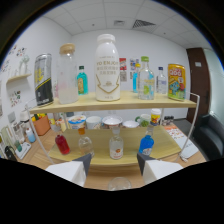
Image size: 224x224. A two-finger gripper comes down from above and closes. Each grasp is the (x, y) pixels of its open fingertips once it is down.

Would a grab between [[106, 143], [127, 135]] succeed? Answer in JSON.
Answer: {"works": true}

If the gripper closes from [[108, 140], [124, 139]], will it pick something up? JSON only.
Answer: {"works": true}

